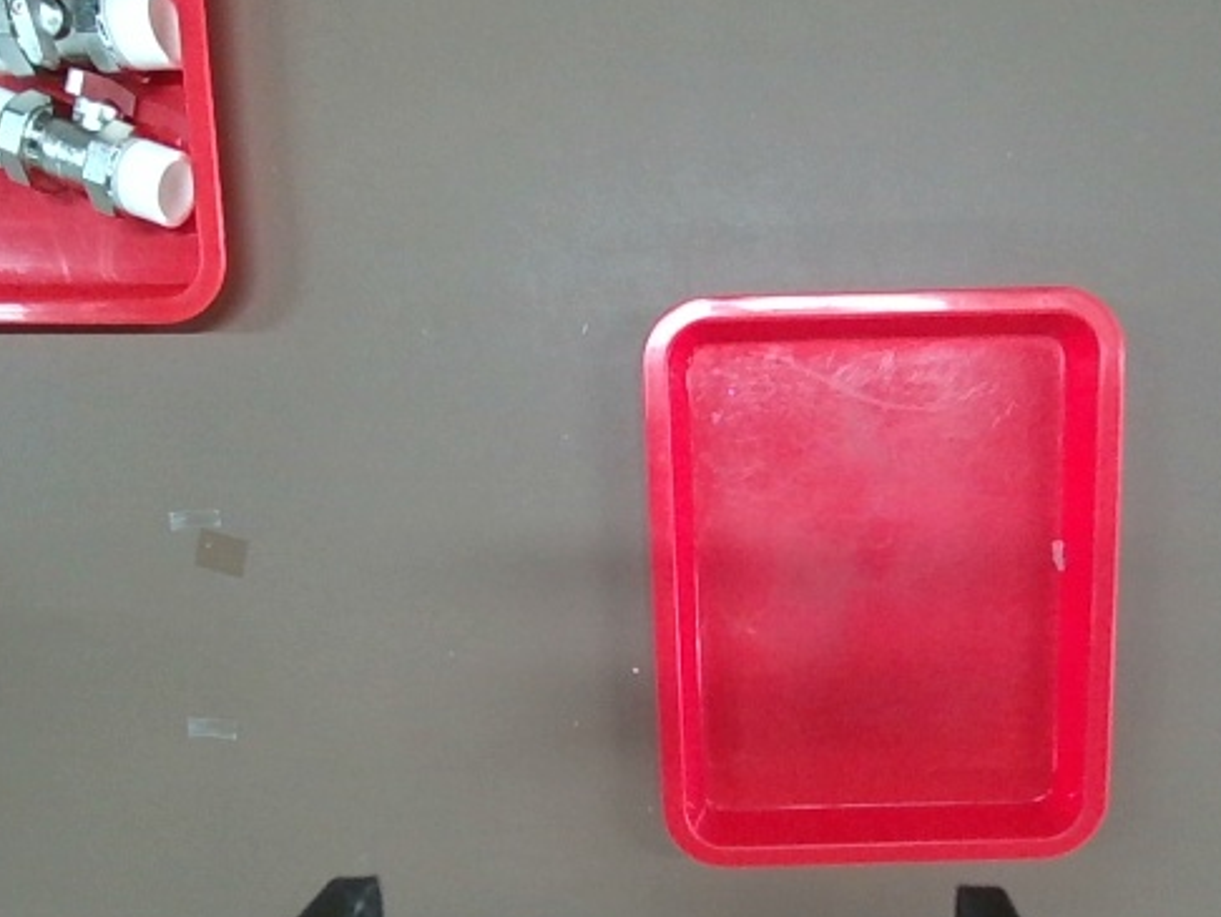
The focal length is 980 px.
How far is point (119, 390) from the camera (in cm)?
56.6
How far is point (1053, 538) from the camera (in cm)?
57.5
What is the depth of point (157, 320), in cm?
53.6
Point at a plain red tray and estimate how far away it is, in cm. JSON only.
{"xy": [883, 473], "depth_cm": 56.9}
